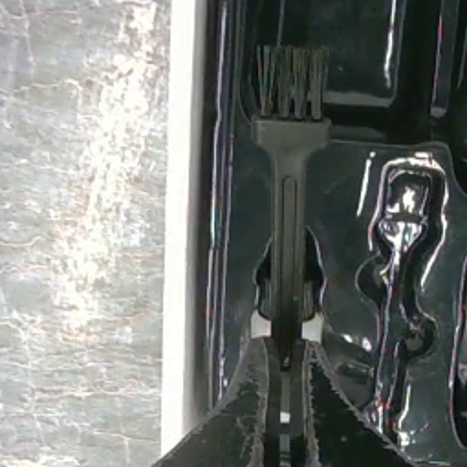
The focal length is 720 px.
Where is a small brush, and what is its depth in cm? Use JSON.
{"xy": [292, 127], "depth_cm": 13.3}
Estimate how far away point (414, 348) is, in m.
0.201
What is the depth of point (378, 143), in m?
0.187
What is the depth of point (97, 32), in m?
0.233
